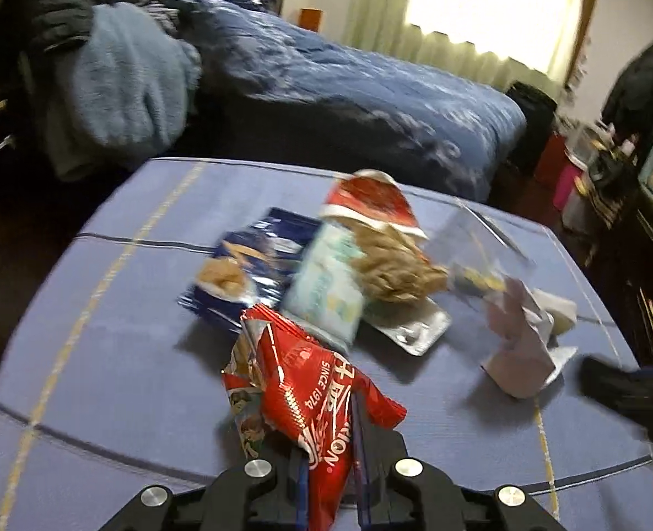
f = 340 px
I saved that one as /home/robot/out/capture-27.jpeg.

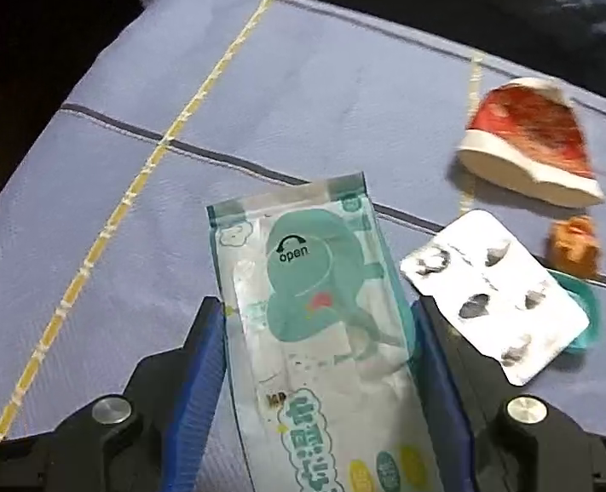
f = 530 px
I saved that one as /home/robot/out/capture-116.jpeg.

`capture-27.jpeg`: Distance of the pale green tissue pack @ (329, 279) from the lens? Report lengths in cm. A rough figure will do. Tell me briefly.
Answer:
Looks like 19 centimetres.
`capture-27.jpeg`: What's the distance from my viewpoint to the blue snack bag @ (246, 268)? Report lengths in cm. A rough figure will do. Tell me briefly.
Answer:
Maybe 19 centimetres.
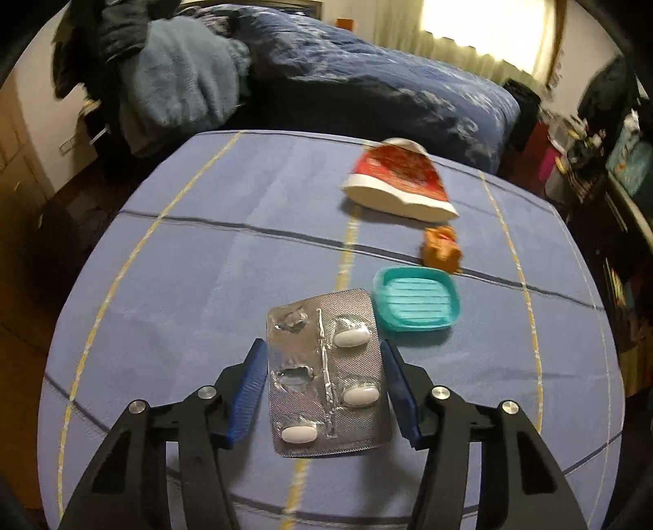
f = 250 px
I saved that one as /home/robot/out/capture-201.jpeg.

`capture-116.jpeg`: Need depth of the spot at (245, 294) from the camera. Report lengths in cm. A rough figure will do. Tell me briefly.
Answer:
Depth: 13 centimetres.
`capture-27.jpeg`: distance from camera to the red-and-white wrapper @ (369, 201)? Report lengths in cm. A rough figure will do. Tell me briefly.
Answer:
Looks like 31 centimetres.
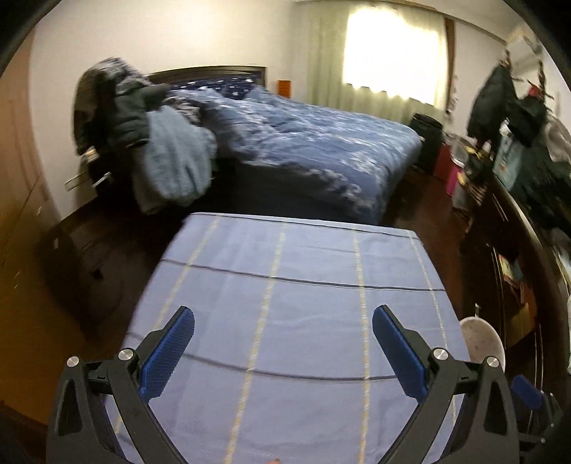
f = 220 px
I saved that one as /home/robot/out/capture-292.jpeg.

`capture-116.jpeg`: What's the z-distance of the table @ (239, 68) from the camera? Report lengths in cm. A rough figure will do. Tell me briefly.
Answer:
30 centimetres from the camera.
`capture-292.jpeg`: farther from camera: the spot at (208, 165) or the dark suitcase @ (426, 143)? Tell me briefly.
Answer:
The dark suitcase @ (426, 143), I'd say.
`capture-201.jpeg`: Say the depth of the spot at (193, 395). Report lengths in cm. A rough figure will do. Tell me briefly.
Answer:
The spot at (193, 395) sits about 7 centimetres away.
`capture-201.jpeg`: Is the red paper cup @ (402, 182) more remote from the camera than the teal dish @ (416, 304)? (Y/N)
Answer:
Y.
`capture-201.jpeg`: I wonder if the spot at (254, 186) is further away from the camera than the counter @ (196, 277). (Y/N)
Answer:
Y.
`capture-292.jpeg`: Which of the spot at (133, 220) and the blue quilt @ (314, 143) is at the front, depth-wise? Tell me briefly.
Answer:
I'd say the blue quilt @ (314, 143).
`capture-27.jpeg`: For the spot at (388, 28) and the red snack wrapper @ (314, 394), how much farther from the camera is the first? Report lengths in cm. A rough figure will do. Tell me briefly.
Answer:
Approximately 255 centimetres.
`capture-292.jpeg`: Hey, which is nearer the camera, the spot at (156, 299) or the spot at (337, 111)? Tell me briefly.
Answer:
It's the spot at (156, 299).
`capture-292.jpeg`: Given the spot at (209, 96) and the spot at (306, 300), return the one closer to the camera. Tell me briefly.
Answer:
That would be the spot at (306, 300).
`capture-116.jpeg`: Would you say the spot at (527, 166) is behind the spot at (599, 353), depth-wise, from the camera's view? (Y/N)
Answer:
Y.
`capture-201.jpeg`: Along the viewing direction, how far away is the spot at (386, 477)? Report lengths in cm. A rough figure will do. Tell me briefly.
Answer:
It's about 9 centimetres away.
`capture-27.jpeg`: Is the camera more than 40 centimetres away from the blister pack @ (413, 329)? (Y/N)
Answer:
N.
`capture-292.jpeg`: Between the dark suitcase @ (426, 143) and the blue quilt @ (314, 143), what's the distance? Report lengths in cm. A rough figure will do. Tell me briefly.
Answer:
The distance is about 223 centimetres.
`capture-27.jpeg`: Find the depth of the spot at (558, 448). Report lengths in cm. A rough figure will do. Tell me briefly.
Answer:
Estimated at 16 centimetres.
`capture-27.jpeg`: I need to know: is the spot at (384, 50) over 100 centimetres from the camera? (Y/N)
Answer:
Y.
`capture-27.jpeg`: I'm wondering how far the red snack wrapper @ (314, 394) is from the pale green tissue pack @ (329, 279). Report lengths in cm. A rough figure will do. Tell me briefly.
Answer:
That's roughly 10 centimetres.
